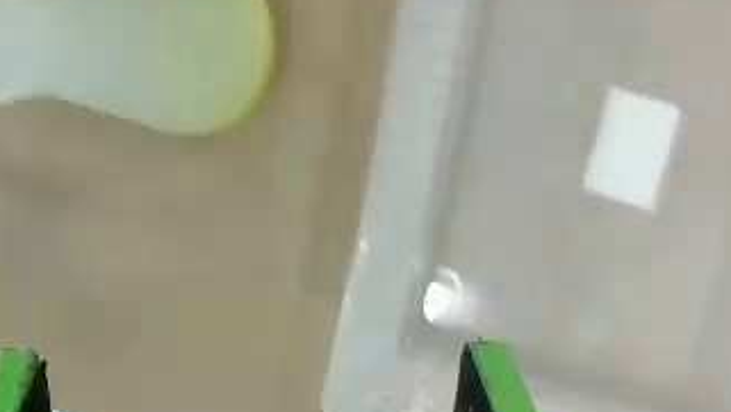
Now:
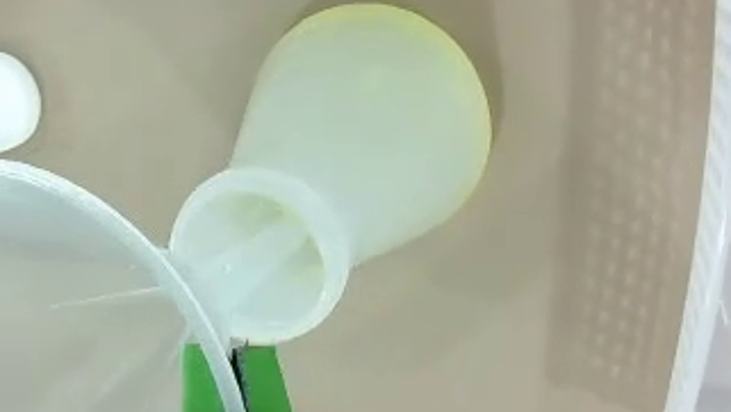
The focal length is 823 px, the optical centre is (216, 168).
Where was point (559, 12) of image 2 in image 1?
out of view
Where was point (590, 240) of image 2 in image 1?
[346, 169]
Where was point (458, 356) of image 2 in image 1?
[236, 253]
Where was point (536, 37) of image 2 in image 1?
out of view
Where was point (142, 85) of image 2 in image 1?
out of view
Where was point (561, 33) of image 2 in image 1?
out of view
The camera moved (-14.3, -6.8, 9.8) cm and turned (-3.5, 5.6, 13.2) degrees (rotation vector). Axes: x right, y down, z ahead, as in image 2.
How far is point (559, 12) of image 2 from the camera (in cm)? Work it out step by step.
Match in image 1: out of view, so can't triangulate
Depth by eye ≈ 31.6 cm
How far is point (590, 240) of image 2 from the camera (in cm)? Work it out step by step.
Match in image 1: (346, 169)
Lens distortion: too large to triangulate
Depth by eye ≈ 33.8 cm
